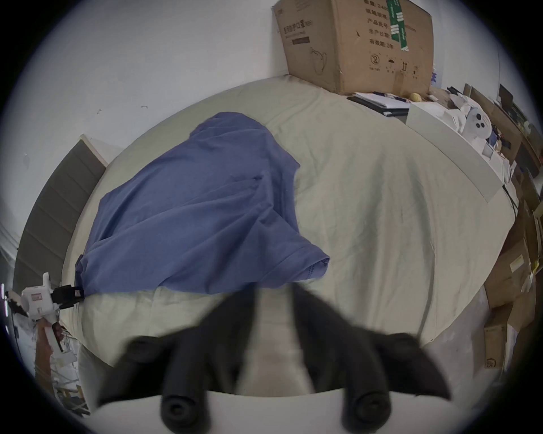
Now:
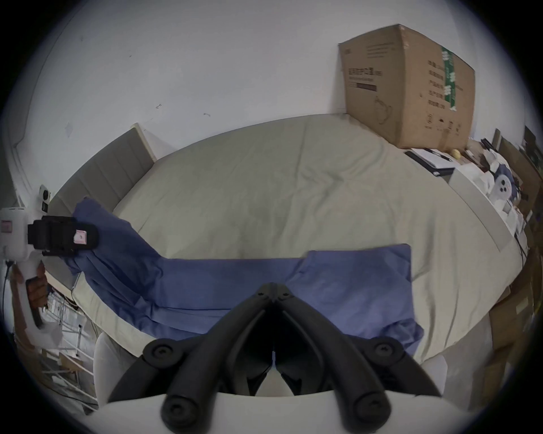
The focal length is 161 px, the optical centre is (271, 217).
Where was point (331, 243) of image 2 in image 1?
hidden
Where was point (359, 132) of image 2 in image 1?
[295, 87]
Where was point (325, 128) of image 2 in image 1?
[259, 90]
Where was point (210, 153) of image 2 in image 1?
[147, 144]
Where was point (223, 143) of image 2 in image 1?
[159, 131]
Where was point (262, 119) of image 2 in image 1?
[200, 98]
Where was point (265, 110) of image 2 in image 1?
[202, 87]
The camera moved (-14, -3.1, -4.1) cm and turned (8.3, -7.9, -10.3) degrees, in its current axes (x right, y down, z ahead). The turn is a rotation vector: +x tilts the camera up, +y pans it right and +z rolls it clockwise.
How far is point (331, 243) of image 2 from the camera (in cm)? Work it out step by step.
Same point in image 1: hidden, so can't triangulate
Depth by eye ≈ 26.6 cm
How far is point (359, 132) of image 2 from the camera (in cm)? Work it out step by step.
Same point in image 1: (295, 87)
Lens distortion: too large to triangulate
Depth by eye ≈ 59.1 cm
